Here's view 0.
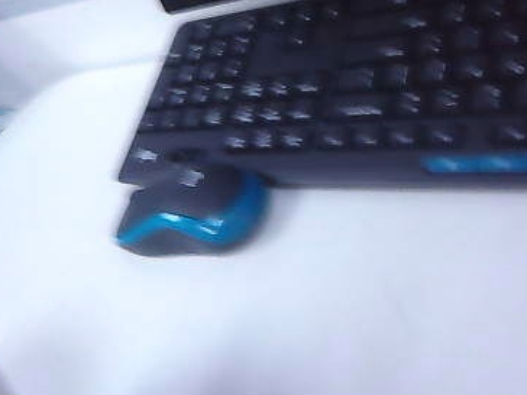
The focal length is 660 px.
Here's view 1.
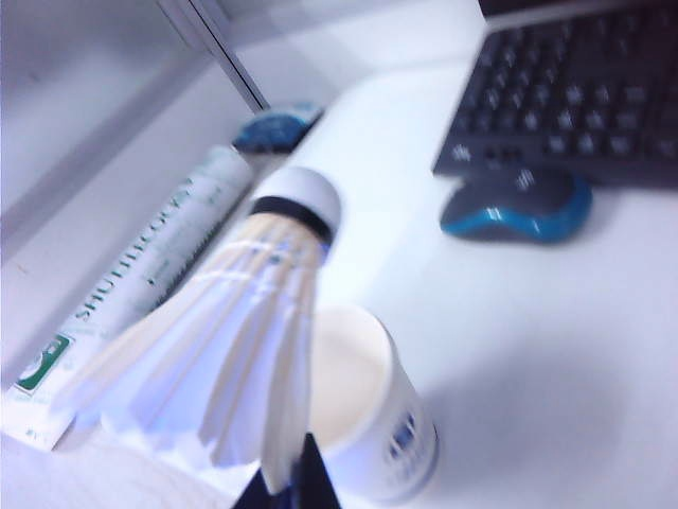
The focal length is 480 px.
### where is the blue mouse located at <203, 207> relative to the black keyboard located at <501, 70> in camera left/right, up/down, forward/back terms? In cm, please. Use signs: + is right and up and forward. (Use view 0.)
(-15, -7, 2)

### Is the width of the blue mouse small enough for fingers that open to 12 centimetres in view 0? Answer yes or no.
Yes.

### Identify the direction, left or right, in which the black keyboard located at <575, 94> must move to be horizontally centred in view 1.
left

